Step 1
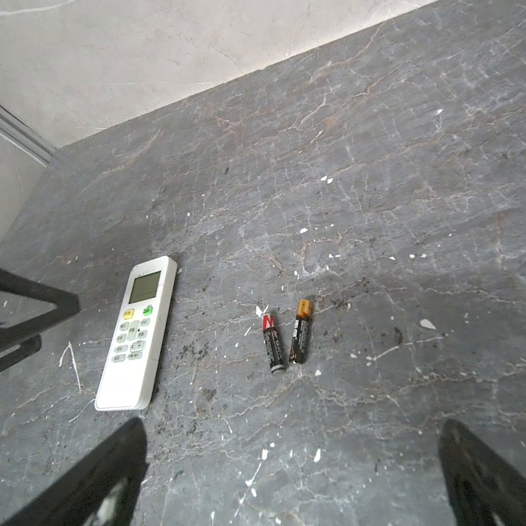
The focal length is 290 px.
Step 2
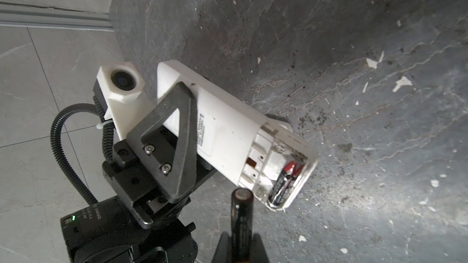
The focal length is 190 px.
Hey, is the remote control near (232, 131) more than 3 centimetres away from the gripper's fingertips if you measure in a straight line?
Yes
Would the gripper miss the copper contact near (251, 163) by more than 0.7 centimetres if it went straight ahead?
Yes
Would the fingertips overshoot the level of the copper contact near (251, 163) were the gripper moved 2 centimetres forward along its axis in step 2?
No
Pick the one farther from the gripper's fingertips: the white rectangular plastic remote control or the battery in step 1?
The white rectangular plastic remote control
